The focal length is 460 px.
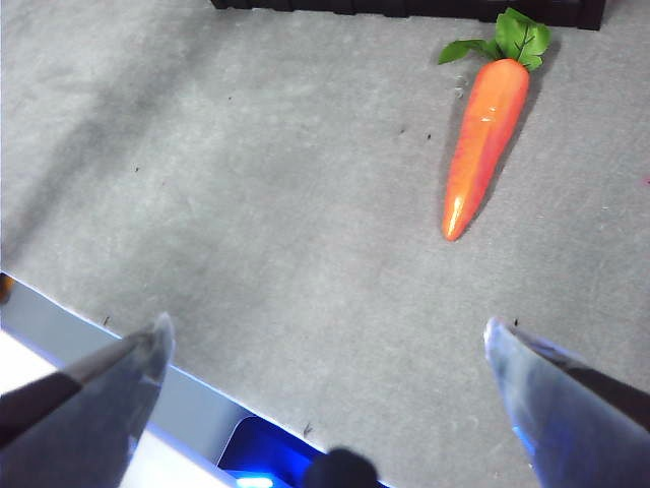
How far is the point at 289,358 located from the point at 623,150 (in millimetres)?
284

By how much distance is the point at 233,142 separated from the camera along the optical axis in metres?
0.445

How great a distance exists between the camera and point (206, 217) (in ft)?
1.384

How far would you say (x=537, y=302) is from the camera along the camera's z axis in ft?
1.009

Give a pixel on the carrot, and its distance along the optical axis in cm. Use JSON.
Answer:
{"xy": [486, 137], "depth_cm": 33.1}

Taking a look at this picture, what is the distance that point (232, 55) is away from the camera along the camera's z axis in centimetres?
49.1

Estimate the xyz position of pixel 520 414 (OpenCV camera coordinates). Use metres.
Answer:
(0.047, 0.043, 0.115)

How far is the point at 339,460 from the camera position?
16.5 cm

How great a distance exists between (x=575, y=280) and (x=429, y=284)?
9.5 cm

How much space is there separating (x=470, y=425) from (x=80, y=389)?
0.263 m

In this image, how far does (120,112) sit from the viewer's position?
51.6 cm

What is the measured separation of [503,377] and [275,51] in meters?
0.432

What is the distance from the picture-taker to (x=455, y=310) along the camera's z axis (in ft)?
1.059

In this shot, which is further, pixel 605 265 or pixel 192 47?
pixel 192 47

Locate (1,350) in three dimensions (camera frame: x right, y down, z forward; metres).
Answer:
(-0.329, 0.107, 0.454)

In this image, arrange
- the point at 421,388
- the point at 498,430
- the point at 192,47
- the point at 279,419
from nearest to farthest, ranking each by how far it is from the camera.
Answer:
1. the point at 498,430
2. the point at 421,388
3. the point at 279,419
4. the point at 192,47

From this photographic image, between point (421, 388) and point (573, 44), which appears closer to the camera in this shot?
point (421, 388)

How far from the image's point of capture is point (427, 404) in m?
0.307
